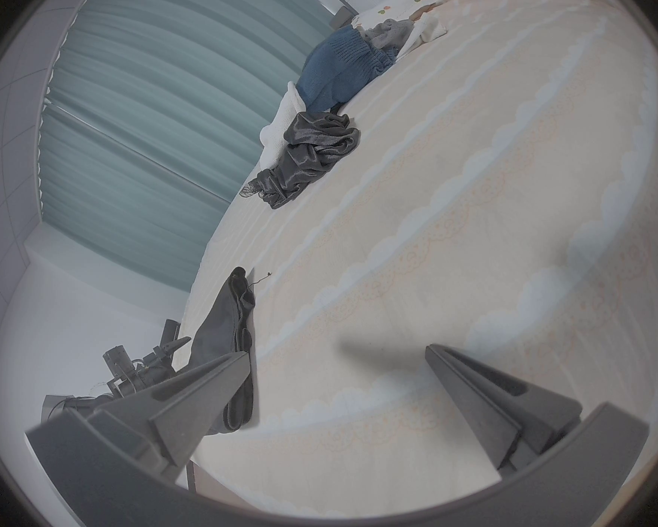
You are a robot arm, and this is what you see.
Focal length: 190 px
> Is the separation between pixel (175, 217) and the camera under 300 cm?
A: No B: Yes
B: Yes
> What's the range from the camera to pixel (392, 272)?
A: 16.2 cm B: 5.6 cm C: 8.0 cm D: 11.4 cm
D: 11.4 cm
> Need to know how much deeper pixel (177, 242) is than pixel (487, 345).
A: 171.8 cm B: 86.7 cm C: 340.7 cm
A: 171.8 cm
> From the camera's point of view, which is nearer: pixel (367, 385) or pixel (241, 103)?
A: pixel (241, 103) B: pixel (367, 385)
B: pixel (367, 385)
